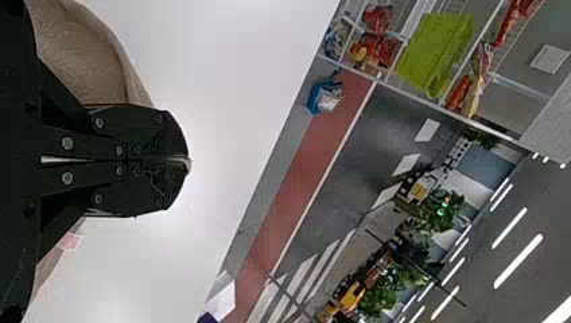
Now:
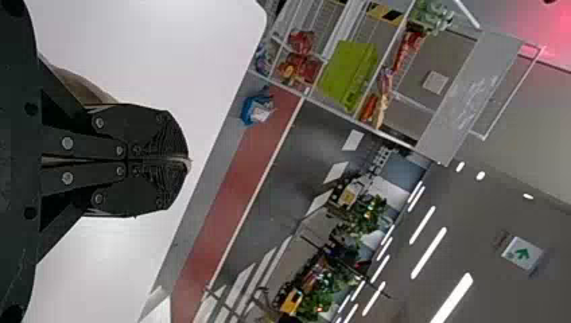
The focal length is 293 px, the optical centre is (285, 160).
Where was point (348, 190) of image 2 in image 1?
[419, 184]
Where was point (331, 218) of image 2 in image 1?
[399, 213]
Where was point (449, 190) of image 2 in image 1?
[547, 190]
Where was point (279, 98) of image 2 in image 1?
[349, 85]
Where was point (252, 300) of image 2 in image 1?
[313, 290]
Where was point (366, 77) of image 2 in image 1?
[456, 57]
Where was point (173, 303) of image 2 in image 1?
[237, 287]
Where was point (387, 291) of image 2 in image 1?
[460, 297]
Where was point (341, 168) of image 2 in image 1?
[412, 161]
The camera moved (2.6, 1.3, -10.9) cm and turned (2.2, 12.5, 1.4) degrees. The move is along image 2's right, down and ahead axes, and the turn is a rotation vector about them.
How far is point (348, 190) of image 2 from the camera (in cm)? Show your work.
Same point in image 1: (419, 184)
Lens distortion: small
Without the rotation = (419, 184) rotated by (-2.2, -12.5, -1.4) degrees = (349, 191)
Parallax in x = 349 - 348 = 1 px, too small to triangulate
Depth: about 895.5 cm
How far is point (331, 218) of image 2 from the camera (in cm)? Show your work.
Same point in image 1: (399, 213)
Lens distortion: small
Without the rotation = (399, 213) rotated by (-2.2, -12.5, -1.4) degrees = (332, 219)
Parallax in x = 332 - 331 = 1 px, too small to triangulate
Depth: about 1026.1 cm
